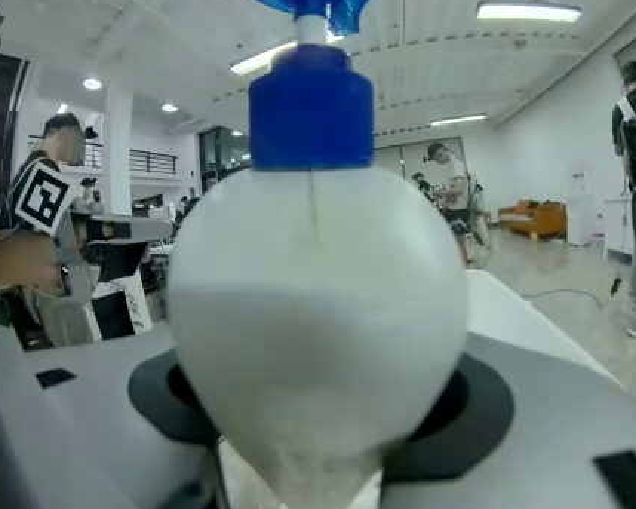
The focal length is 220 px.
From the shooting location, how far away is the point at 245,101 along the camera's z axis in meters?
2.842

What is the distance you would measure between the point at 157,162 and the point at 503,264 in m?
10.530

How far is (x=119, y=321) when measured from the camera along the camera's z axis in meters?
1.394

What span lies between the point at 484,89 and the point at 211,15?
445.4 centimetres

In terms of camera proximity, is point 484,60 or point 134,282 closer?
point 134,282

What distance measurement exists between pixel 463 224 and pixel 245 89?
10.959 feet

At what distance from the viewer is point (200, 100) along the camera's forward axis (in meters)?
2.579

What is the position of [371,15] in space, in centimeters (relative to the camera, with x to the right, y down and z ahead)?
(54.3, -224.7, 136.4)

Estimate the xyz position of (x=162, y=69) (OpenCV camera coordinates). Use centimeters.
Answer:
(-183.7, -204.2, 168.9)

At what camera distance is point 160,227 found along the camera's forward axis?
0.772ft

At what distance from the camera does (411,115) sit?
13.430 ft

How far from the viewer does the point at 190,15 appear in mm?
1081

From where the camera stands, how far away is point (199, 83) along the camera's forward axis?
7.189ft

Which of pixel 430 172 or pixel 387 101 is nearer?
pixel 387 101

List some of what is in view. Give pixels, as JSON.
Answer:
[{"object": "bottle", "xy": [315, 331]}]

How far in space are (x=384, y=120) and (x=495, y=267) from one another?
3836mm

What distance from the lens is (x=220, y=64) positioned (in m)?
1.883
